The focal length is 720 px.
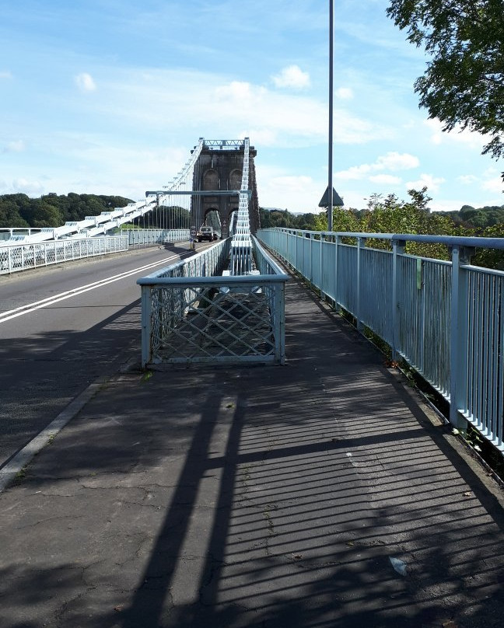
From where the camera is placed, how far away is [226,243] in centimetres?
3192

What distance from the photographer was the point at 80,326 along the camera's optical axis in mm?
12227

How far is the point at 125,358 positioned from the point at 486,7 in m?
10.1

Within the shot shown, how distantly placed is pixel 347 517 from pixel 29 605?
168cm

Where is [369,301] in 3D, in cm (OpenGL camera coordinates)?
(158, 17, -960)

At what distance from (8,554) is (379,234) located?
6.32m

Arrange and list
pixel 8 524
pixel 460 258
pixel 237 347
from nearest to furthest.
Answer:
1. pixel 8 524
2. pixel 460 258
3. pixel 237 347

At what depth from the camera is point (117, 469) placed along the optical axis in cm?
468

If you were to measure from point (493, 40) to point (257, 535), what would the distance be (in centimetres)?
1215

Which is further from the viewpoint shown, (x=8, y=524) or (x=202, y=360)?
(x=202, y=360)

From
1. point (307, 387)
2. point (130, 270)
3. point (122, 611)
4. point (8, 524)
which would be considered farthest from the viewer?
point (130, 270)

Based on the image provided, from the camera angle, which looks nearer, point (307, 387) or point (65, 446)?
point (65, 446)

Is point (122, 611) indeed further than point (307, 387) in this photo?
No

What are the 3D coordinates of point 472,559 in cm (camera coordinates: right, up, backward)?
(102, -114, -332)

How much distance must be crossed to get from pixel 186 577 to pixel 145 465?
5.34 feet

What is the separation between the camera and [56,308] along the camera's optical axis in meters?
14.9

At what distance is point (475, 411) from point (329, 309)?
8.72 m

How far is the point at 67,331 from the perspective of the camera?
11664 millimetres

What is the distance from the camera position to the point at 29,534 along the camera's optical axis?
371cm

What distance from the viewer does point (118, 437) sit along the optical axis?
5395 millimetres

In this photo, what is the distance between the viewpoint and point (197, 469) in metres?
4.64

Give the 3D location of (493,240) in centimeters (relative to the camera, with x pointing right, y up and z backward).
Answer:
(146, 44, -433)

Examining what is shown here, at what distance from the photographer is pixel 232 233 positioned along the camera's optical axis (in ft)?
216
